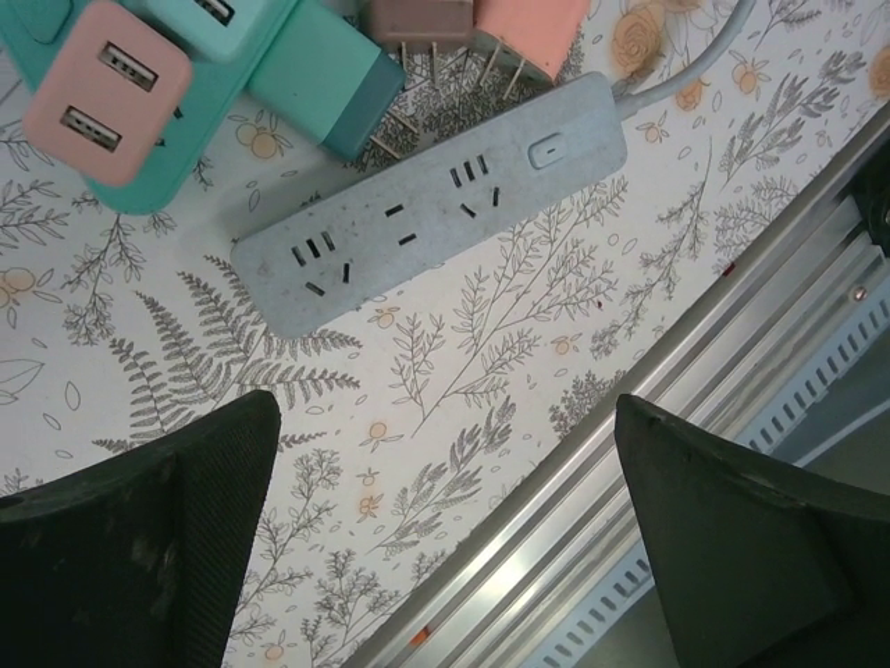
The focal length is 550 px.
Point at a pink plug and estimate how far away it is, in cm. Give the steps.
Position in the image: (109, 93)
Endpoints: (68, 164), (148, 27)
Span in the image = sqrt((148 - 68)^2 + (164 - 27)^2) = 159 px
Actual span ≈ 3.9 cm
Distance from the camera = focal length * actual span / span in the image = 550 * 3.9 / 159 = 13.5 cm
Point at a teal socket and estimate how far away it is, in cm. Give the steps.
Position in the image: (323, 77)
Endpoints: (274, 43), (383, 116)
Span in the image = sqrt((383 - 274)^2 + (116 - 43)^2) = 131 px
Actual span ≈ 4.5 cm
Distance from the camera = focal length * actual span / span in the image = 550 * 4.5 / 131 = 18.9 cm
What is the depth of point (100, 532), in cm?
7.4
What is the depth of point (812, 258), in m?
0.338
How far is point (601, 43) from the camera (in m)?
0.254
